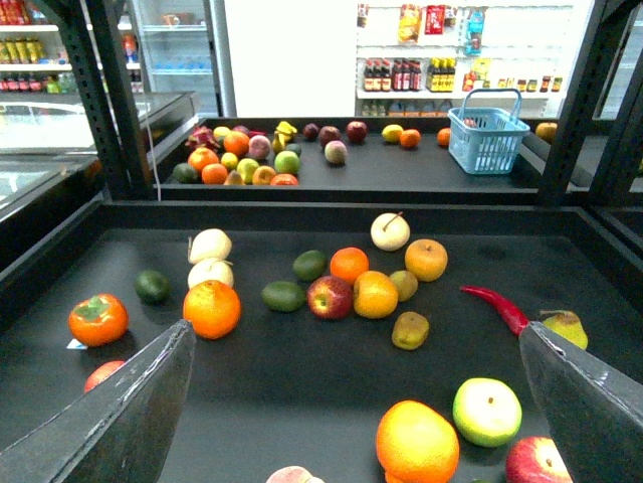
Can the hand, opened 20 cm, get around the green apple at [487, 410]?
Yes.

